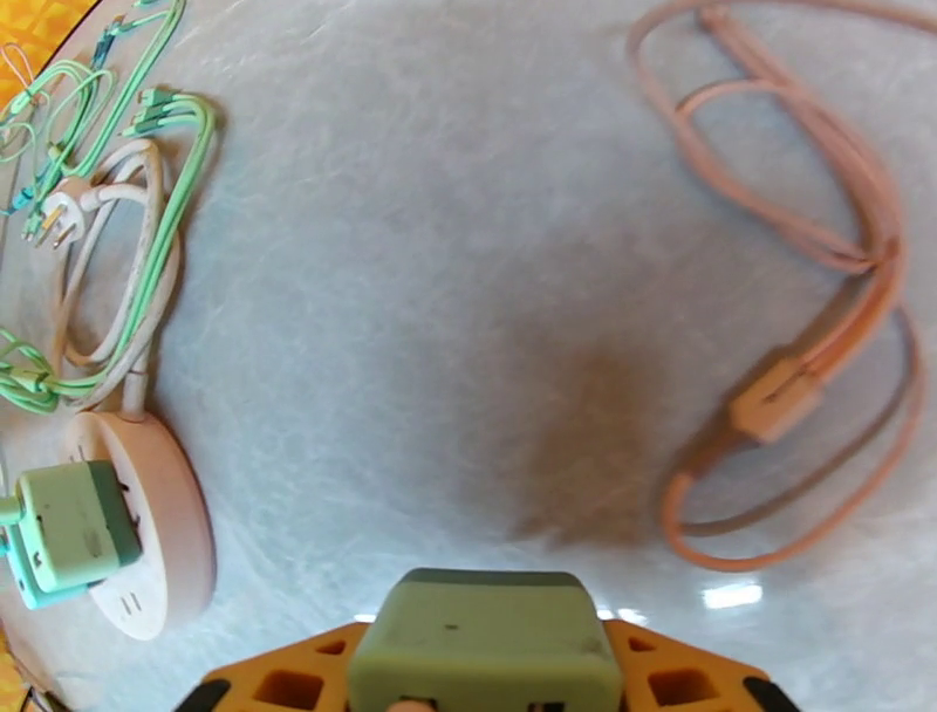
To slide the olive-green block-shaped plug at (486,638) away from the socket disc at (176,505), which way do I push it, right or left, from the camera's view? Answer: right
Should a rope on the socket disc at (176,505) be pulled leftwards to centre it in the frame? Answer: no
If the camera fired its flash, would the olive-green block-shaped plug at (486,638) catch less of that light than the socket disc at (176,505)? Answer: no
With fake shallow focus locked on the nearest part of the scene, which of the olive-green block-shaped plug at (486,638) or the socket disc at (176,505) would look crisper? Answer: the olive-green block-shaped plug
